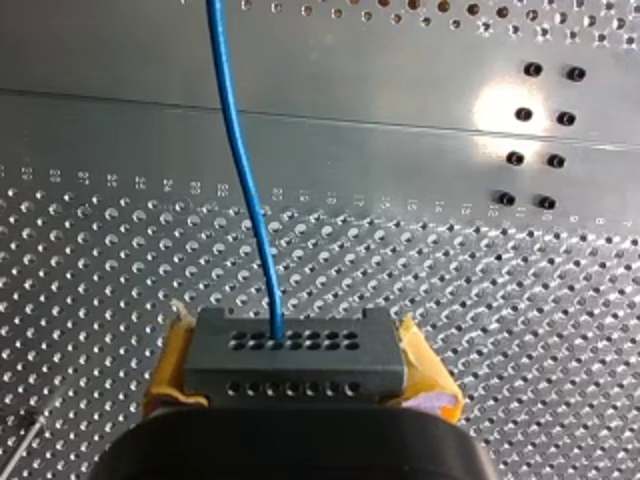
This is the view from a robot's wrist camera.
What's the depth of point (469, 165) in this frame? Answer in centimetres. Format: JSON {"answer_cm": 44.3}
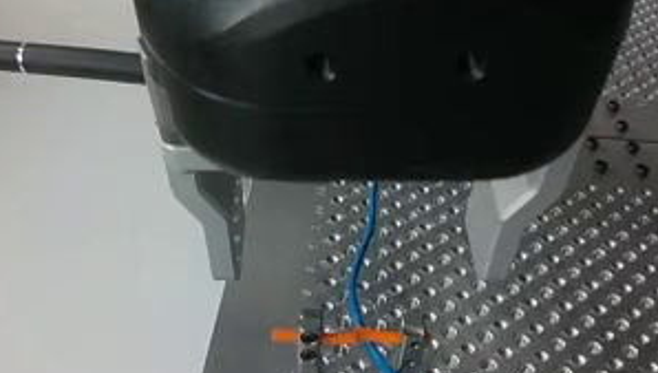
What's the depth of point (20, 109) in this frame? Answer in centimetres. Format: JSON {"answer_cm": 172.8}
